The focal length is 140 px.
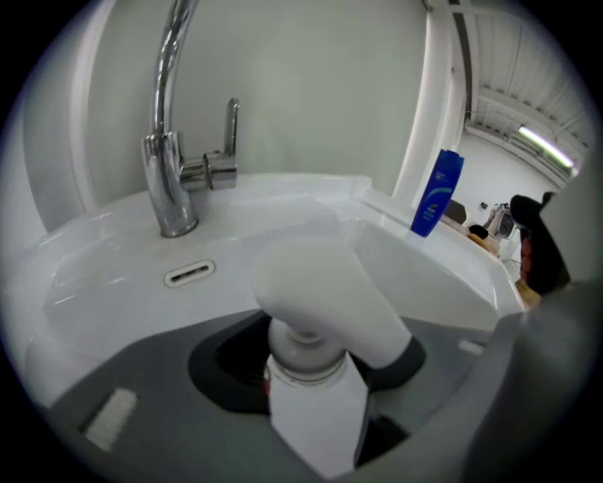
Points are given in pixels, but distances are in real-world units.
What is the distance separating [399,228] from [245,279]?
304 mm

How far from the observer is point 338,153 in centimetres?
47.9

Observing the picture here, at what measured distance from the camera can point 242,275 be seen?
6.43 inches

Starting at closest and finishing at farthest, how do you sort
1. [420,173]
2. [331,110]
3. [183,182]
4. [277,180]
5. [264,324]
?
[264,324] < [183,182] < [277,180] < [331,110] < [420,173]

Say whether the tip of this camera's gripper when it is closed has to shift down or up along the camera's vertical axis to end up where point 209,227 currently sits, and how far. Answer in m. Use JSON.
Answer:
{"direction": "up", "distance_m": 0.068}

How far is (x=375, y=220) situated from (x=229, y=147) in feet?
0.949

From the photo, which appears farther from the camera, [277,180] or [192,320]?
[277,180]

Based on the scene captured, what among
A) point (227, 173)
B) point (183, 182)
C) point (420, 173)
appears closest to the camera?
point (183, 182)

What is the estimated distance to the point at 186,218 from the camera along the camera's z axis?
0.437ft

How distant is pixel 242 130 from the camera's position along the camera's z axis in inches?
10.71

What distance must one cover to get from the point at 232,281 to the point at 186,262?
5.7 centimetres

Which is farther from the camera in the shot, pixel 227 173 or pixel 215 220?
pixel 215 220

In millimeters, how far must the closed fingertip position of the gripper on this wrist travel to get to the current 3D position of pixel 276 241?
98

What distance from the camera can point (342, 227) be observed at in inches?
10.29

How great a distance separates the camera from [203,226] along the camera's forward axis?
0.148 m

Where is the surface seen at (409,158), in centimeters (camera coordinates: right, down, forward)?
(78.6, -60.5, 82.7)

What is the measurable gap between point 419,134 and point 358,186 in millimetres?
942

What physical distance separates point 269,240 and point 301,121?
377mm

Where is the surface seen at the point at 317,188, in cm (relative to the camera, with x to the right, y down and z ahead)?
(3.1, -11.3, 29.7)

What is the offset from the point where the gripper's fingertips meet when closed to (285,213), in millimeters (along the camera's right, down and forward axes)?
(-37, -93, 101)

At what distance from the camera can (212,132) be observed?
0.775ft

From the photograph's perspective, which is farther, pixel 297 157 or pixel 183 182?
pixel 297 157

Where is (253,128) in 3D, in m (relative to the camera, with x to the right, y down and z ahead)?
(-0.122, -0.272, 0.284)

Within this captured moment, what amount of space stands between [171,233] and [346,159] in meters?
0.598

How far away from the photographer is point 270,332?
88 mm

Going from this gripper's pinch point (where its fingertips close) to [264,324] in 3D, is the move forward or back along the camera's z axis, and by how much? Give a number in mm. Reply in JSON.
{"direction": "back", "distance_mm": 23}

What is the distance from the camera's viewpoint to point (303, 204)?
9.70 inches
